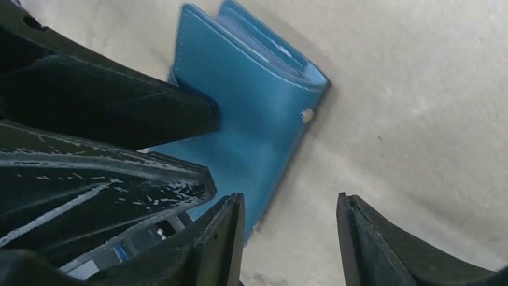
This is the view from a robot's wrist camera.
How far is the card holder near column 238, row 64 from my fingertips? In cm, please. Use a full sentence.
Right now, the card holder near column 238, row 64 is 6.7 centimetres from the gripper tips.

